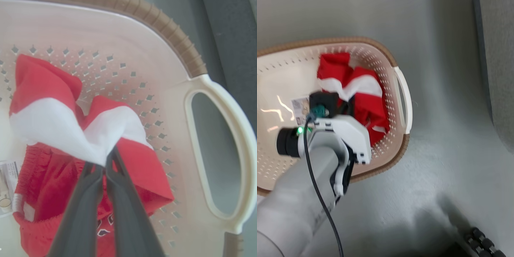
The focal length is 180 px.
- Which one is less deep in the scene, the surface at 130,70 or the surface at 236,20?
- The surface at 130,70
- Tell me how far into the scene the surface at 218,182 sits, measured from the camera.
- 32.6 centimeters
- What's the distance to the surface at 235,51 from the camera position?
- 26.8 centimeters
- How far do you reckon the surface at 235,51 is from the surface at 93,23?
- 22.6 centimeters
- Work out how far the surface at 253,66 is from the camera's viewpoint.
- 25.2 centimeters
- depth of the surface at 7,93
- 19.1 centimeters
